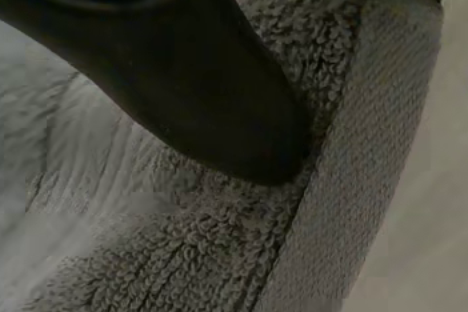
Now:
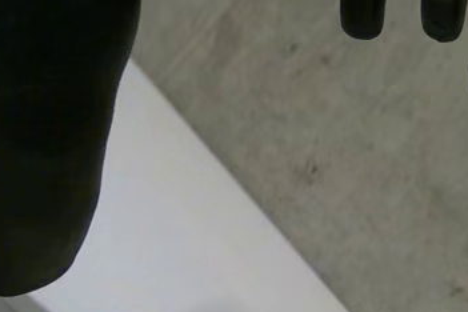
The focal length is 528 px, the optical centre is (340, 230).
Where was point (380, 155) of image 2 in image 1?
out of view
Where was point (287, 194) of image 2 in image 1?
out of view
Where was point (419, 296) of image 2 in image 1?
out of view
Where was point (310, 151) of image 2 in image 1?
out of view
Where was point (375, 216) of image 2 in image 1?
out of view
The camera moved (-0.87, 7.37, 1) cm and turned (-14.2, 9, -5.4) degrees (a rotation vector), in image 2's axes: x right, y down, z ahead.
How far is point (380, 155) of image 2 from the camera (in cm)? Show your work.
Match in image 1: out of view, so can't triangulate
Depth by eye ≈ 56.0 cm
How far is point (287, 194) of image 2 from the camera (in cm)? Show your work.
Match in image 1: out of view, so can't triangulate
Depth by eye ≈ 59.4 cm
